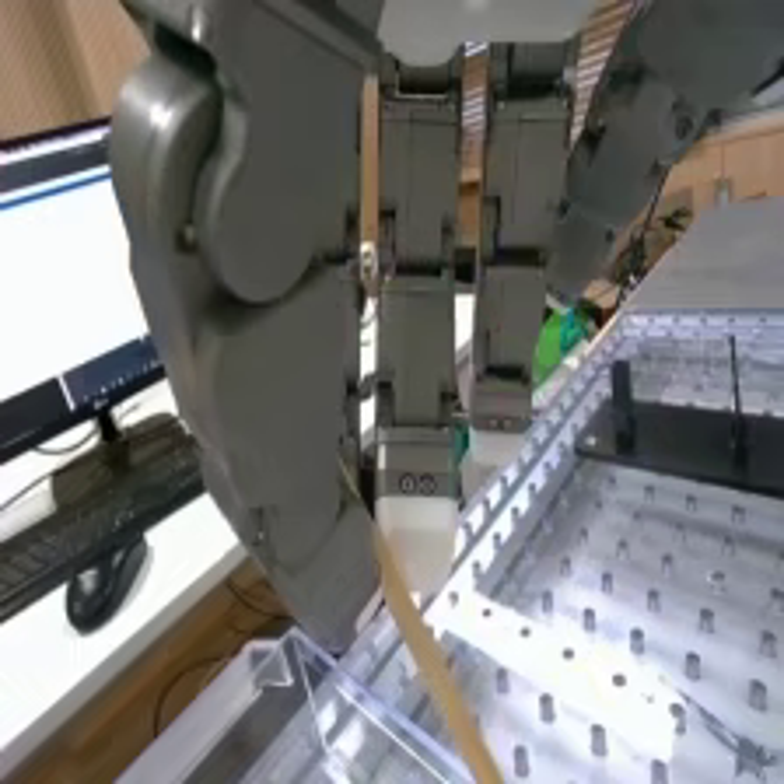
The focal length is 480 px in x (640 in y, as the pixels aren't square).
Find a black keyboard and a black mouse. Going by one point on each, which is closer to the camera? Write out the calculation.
Black keyboard: pixel (117, 491), depth ≈ 67.9 cm
Black mouse: pixel (96, 593), depth ≈ 48.3 cm
Comparison: 48.3 < 67.9
Closer: black mouse
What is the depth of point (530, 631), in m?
0.265
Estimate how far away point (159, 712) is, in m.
1.391
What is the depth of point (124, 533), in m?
0.591
